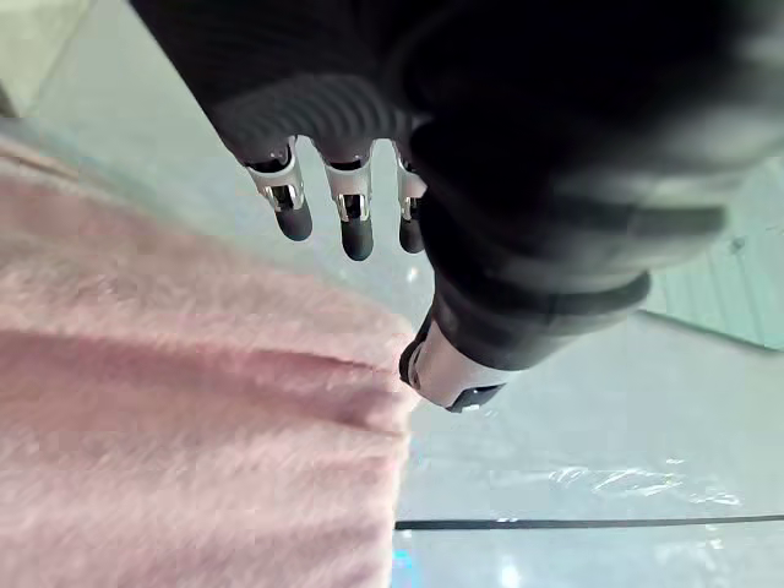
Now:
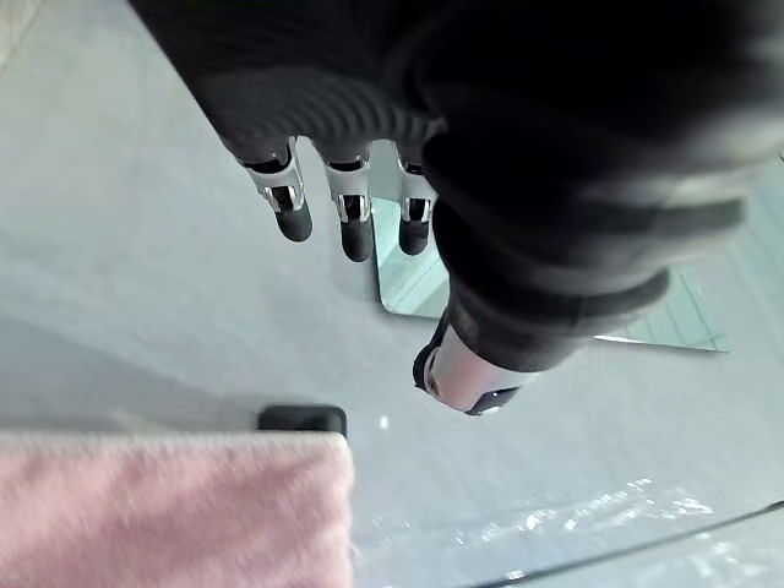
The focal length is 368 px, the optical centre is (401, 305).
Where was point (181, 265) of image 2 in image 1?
hidden
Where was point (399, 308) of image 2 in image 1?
hidden
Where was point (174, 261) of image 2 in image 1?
hidden
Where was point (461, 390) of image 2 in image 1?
on the gripper
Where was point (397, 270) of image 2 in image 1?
hidden
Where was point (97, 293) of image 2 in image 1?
hidden
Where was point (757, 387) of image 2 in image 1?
out of view
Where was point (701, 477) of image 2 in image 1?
[738, 472]
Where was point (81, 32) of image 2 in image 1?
out of view
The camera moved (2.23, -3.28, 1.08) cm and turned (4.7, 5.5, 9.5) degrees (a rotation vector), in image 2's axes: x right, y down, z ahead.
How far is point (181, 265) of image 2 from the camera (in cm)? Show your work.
In image 1: hidden, so can't triangulate
Depth by eye: about 26.4 cm
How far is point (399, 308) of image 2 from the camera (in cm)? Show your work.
In image 1: hidden, so can't triangulate
Depth by eye: about 33.0 cm
